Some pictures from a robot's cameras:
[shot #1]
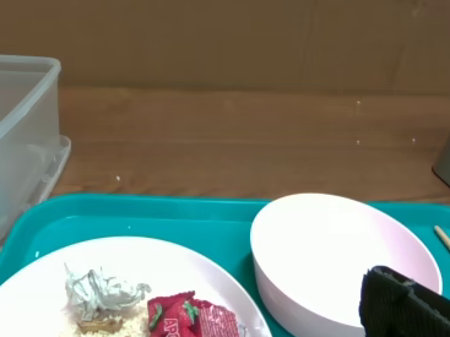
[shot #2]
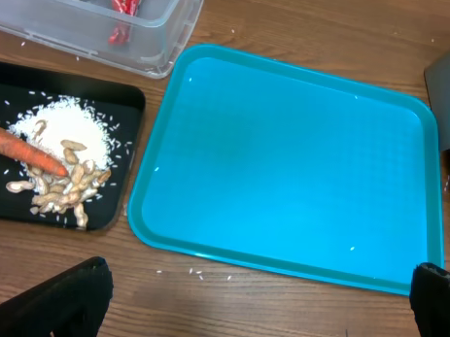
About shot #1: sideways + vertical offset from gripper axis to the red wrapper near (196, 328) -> Right by 1.4 cm; down by 12.1 cm
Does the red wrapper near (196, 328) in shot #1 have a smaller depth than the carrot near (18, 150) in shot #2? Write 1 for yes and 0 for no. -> 1
